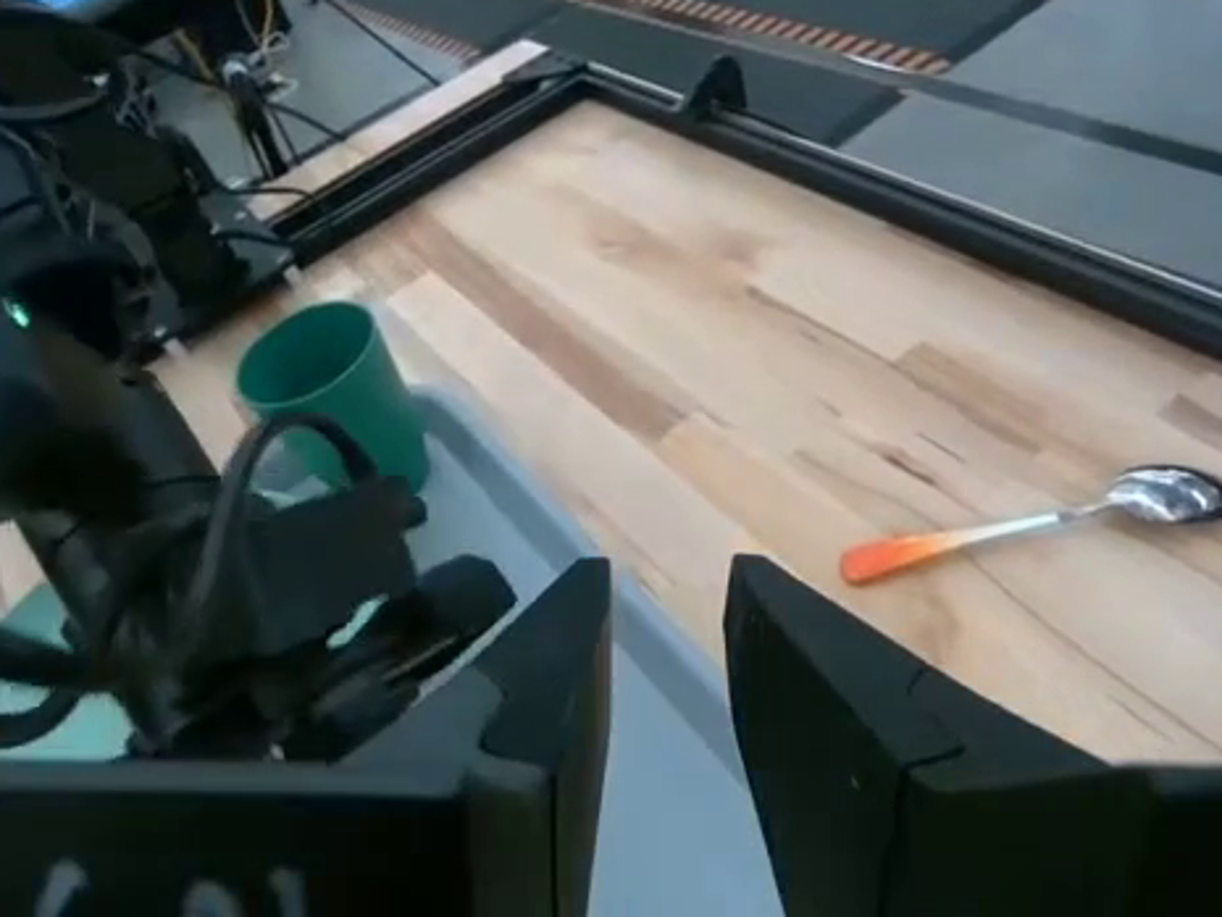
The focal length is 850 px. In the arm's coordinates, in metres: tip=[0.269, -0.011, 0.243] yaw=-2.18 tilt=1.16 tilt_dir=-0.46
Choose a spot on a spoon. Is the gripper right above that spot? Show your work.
Spoon: at (1165, 495)
Going straight down, the gripper lands: below the picture
Gap right in the picture ~ 0.173 m
Gap up in the picture ~ 0.184 m
Picture right, in the arm's axes = (cos(yaw), sin(yaw)) = (cos(-2.18), sin(-2.18)) = (-0.572, -0.820)
Picture up, in the arm's axes = (-sin(yaw), cos(yaw)) = (0.820, -0.572)
Move = gap right * picture right + gap up * picture up = 0.173 * (-0.572, -0.820) + 0.184 * (0.820, -0.572) = (0.052, -0.247) m
Target = tip + move = (0.269, -0.011) + (0.052, -0.247) = (0.321, -0.258) m
Length of the move = sqrt(0.052**2 + (-0.247)**2) = 0.252 m
Lined up (within 0.02 m)? 0.252 >= 0.02, so no
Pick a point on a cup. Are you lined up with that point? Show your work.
Cup: at (329, 329)
Going straight down, the gripper lands: below the picture
Gap right in the picture ~ -0.214 m
Gap up in the picture ~ 0.323 m
Picture right, in the arm's axes = (cos(yaw), sin(yaw)) = (cos(-2.18), sin(-2.18)) = (-0.572, -0.820)
Picture up, in the arm's axes = (-sin(yaw), cos(yaw)) = (0.820, -0.572)
Move = gap right * picture right + gap up * picture up = -0.214 * (-0.572, -0.820) + 0.323 * (0.820, -0.572) = (0.387, -0.009) m
Target = tip + move = (0.269, -0.011) + (0.387, -0.009) = (0.656, -0.020) m
Length of the move = sqrt(0.387**2 + (-0.009)**2) = 0.387 m
Lined up (within 0.02 m)? 0.387 >= 0.02, so no
